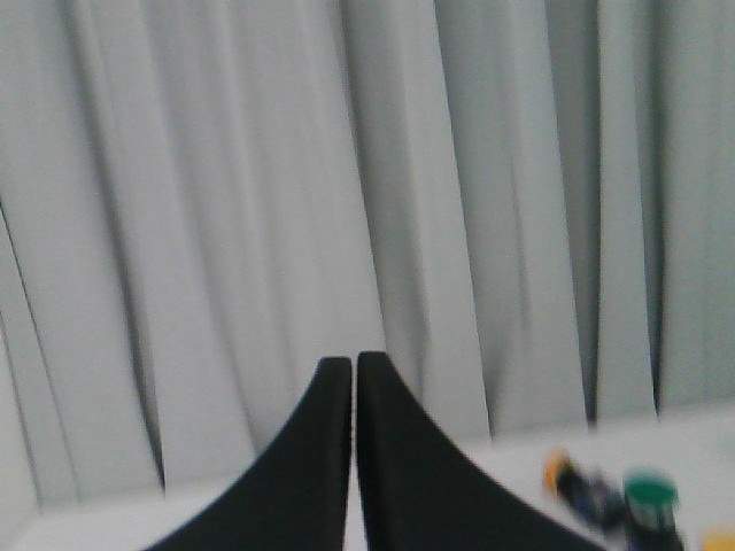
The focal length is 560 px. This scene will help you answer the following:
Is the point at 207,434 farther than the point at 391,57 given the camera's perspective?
Yes

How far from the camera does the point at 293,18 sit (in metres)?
0.583

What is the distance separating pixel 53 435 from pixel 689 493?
0.680 metres

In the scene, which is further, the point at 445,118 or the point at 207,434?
the point at 207,434

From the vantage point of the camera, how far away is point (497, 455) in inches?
26.14

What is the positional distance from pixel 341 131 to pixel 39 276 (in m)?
0.367

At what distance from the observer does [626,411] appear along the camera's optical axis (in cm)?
69.1

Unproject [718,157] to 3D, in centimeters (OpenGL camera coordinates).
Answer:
(38.6, 10.2, -62.6)

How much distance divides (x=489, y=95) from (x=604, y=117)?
125 millimetres

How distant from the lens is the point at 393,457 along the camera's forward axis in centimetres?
7.9

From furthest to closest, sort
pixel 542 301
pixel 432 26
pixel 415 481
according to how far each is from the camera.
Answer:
pixel 542 301
pixel 432 26
pixel 415 481

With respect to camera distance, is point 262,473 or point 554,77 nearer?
point 262,473

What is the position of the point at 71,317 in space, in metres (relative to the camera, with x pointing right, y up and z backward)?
(-0.332, -0.075, -0.635)

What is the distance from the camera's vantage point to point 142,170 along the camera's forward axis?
0.605 meters

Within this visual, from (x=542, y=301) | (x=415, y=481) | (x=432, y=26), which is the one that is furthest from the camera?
(x=542, y=301)

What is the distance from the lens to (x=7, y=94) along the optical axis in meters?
0.588

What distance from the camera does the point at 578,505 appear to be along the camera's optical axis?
513mm

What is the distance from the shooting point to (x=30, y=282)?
0.626 meters

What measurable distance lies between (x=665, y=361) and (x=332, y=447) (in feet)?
2.336

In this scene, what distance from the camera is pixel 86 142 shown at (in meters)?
0.618

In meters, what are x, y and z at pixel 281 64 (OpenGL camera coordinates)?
(-0.092, 0.196, -0.598)

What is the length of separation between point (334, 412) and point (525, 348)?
0.612 meters

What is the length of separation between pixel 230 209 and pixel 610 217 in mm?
430
